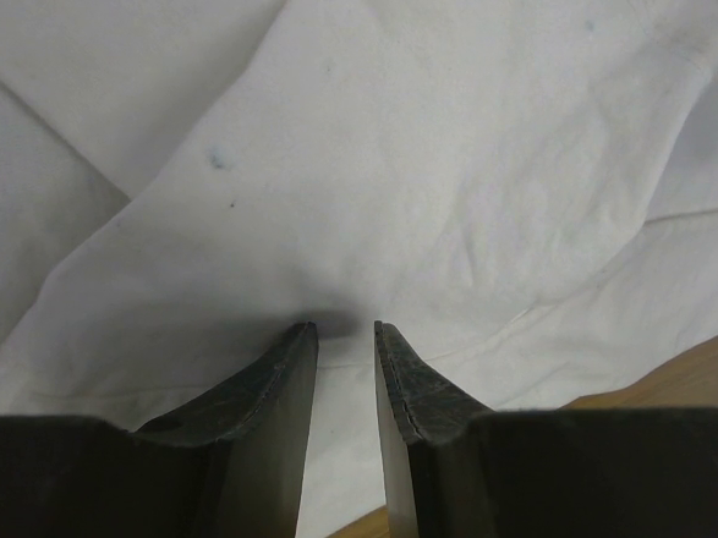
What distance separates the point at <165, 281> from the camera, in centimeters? 10.8 centimeters.
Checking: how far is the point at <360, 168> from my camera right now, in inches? 5.0 inches.
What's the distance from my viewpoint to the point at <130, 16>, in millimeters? 92 millimeters.
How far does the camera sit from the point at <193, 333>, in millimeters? 119 millimeters.
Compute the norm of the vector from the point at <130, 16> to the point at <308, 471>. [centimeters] 14.3 centimeters.
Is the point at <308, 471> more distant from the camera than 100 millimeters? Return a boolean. True
